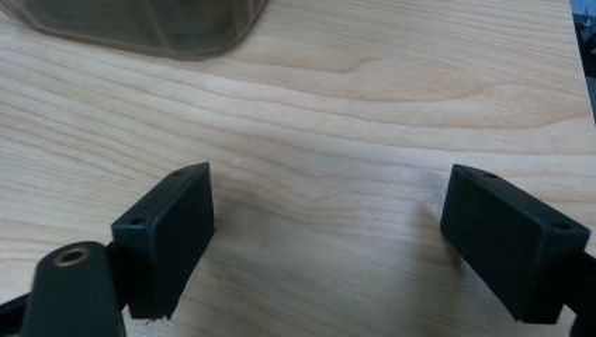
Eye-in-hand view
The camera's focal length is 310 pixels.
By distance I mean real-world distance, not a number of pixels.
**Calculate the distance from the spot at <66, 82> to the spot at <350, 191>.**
13.2 cm

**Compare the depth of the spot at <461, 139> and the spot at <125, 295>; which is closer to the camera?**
The spot at <125, 295>

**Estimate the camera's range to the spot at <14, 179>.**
11.1 cm

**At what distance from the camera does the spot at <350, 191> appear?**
10.8 cm

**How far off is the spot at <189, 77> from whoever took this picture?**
13.4 cm

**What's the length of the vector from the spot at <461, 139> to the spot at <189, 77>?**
11.6 cm

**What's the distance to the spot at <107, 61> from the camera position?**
14.0 cm

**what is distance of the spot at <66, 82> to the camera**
13.4 cm

